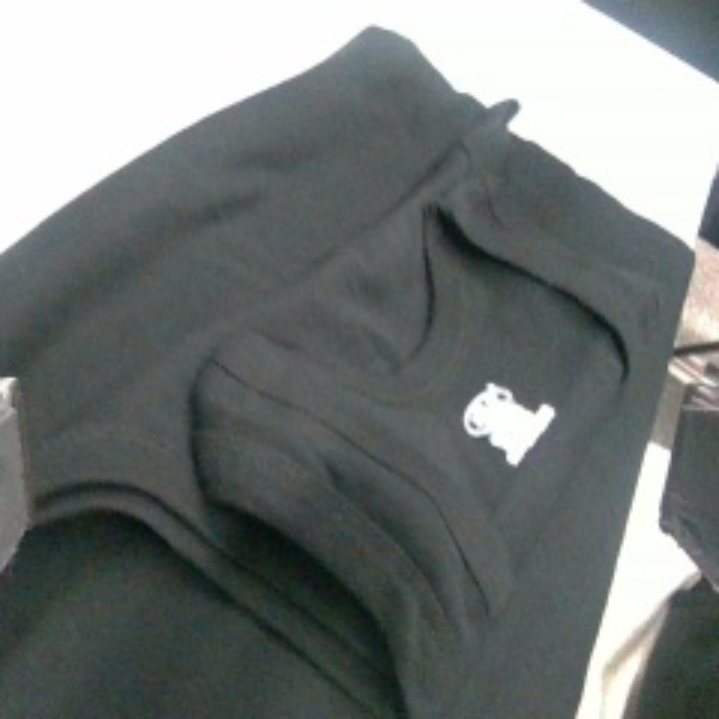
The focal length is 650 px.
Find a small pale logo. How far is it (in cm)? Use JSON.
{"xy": [501, 420], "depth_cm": 22.1}
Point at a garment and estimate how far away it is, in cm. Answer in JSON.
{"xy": [298, 259], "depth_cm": 25.0}
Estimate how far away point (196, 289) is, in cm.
22.7
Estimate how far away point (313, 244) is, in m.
0.256
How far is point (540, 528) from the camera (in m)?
0.218
